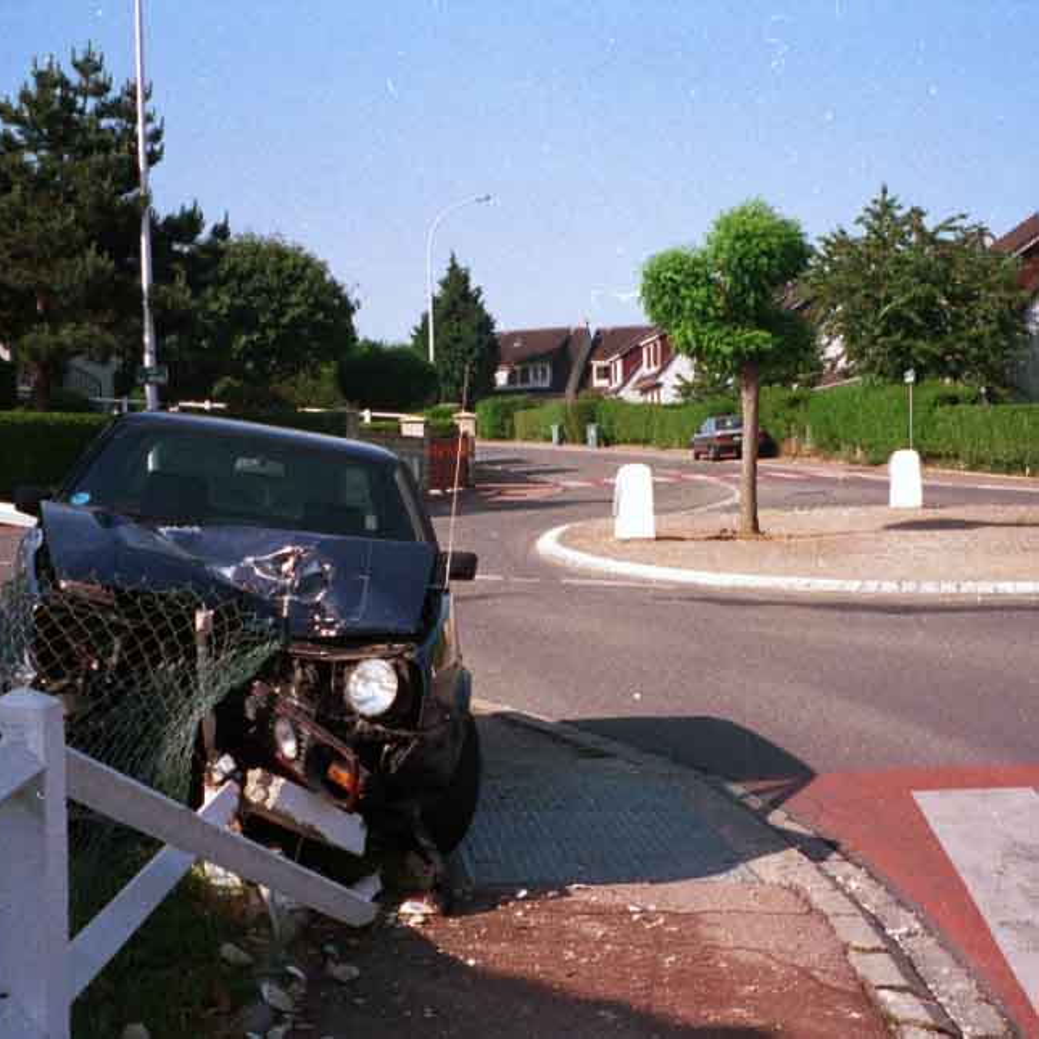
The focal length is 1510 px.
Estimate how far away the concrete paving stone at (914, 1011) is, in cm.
459.4
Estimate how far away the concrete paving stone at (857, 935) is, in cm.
531.2
